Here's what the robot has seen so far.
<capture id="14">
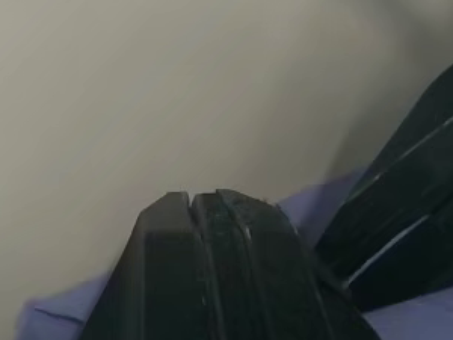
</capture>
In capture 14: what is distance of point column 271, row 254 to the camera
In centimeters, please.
The camera is 7.1 centimeters from point column 271, row 254.

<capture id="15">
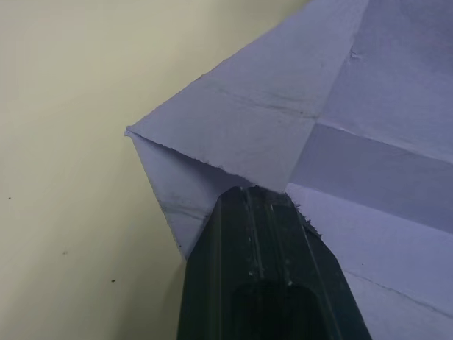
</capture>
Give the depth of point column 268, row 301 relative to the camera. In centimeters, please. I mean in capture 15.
Its depth is about 5.7 centimeters.

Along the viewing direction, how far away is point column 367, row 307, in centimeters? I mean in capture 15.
I'd say 8.5 centimeters.

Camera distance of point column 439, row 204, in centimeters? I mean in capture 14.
About 9.3 centimeters.

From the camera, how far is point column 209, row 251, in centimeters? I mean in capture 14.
Around 7.0 centimeters.

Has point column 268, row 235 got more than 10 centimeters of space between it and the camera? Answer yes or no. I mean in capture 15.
no

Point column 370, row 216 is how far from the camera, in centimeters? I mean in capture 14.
Depth: 9.6 centimeters.

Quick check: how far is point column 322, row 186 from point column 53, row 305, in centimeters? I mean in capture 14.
About 6.1 centimeters.

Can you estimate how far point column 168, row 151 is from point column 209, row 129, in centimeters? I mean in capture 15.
Around 1.5 centimeters, point to point.

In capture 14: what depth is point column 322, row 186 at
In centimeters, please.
12.9 centimeters, roughly.

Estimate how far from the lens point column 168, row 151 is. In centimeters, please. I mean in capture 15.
Looks like 9.2 centimeters.

